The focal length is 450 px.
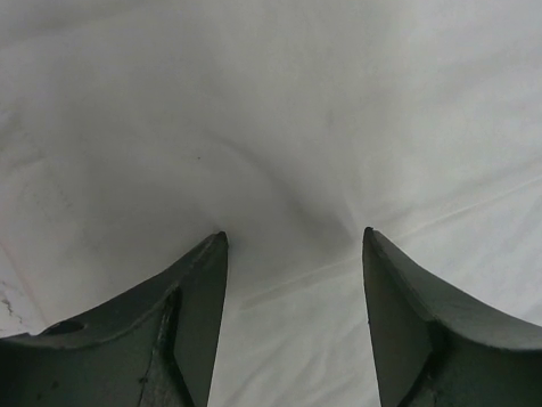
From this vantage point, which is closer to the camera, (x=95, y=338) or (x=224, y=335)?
(x=95, y=338)

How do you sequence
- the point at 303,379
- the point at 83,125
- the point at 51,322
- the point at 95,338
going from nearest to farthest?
the point at 95,338 < the point at 83,125 < the point at 51,322 < the point at 303,379

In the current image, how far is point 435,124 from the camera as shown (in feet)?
0.511

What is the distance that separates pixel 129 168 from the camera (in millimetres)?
141

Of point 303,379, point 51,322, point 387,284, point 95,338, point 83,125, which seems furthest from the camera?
point 303,379

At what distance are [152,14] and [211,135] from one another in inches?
1.53

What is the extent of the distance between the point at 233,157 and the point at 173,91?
28 mm

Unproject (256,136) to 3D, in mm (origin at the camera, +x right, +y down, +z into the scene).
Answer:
(-4, -22, 145)

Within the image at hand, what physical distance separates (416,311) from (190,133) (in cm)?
8.9

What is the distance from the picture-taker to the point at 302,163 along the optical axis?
0.497ft

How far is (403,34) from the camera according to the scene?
0.142 meters

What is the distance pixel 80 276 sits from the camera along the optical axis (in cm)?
15.1

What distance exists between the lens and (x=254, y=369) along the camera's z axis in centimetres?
17.8

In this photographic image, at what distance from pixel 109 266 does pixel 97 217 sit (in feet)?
0.058

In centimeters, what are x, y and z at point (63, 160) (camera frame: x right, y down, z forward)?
(-6.2, -1.3, 13.7)

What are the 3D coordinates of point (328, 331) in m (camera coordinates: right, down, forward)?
(0.023, 0.051, 0.178)

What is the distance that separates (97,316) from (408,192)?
0.117 metres

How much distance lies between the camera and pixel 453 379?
62 millimetres

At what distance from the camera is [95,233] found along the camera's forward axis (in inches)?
5.76

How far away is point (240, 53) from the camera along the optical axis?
0.135 metres

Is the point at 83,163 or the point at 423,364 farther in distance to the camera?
the point at 83,163

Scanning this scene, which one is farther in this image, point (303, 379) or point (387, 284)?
point (303, 379)

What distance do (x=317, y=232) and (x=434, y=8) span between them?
3.37 inches
